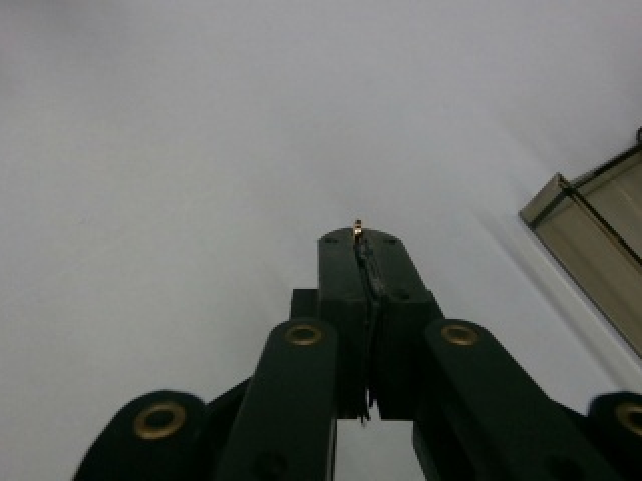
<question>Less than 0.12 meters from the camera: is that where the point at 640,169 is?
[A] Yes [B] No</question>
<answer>[B] No</answer>
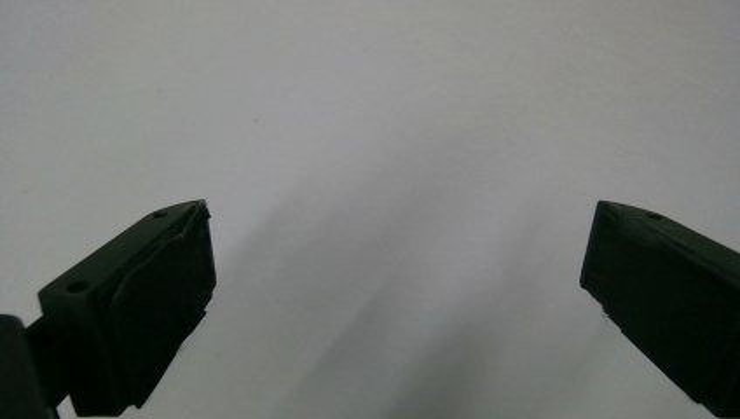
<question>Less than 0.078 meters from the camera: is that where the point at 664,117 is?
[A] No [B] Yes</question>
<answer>[A] No</answer>
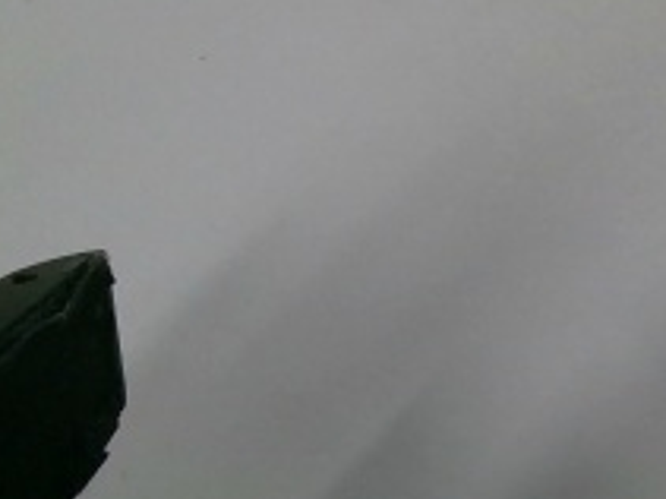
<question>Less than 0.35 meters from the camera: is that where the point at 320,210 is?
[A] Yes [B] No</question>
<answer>[A] Yes</answer>
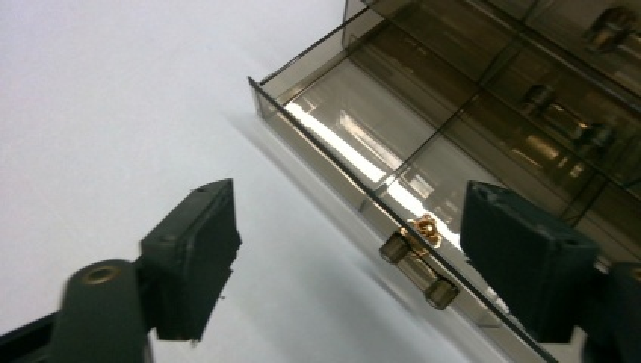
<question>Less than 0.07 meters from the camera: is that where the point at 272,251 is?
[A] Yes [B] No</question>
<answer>[B] No</answer>
